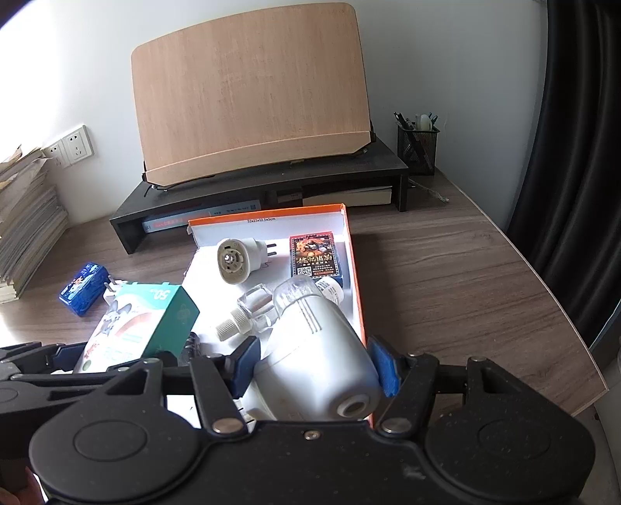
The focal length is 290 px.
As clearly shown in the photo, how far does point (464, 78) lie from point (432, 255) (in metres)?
0.459

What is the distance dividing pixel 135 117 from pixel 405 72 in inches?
22.77

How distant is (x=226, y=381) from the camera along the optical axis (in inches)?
3.57

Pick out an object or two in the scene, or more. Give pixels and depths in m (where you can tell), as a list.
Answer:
- clear bottle (314, 338)
- mesh pen holder (417, 150)
- ribbed cap (241, 320): 0.278 m

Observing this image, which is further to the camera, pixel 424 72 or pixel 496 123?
pixel 496 123

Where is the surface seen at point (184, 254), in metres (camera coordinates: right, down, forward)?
(-0.199, -0.028, 0.422)

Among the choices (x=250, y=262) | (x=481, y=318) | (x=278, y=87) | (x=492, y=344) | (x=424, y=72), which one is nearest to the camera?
(x=492, y=344)

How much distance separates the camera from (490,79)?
0.463 metres

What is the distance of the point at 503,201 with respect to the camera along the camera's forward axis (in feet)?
2.270

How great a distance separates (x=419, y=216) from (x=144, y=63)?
53.6 centimetres

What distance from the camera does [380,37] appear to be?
418 mm

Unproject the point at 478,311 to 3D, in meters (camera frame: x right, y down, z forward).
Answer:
(0.185, 0.044, 0.283)

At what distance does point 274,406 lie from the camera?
0.361ft

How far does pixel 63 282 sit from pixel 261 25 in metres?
0.585

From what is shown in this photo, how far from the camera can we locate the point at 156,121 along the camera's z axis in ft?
1.274

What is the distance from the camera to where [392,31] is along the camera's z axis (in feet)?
1.341

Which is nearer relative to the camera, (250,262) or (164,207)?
(250,262)

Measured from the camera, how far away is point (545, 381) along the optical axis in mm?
203
